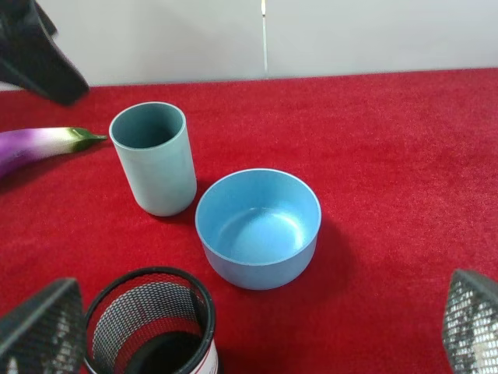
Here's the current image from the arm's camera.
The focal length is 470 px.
Query: How far apart are the fingertips and the bowl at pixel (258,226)?
A. 12.8 inches B. 5.1 inches C. 8.0 inches
Result: A.
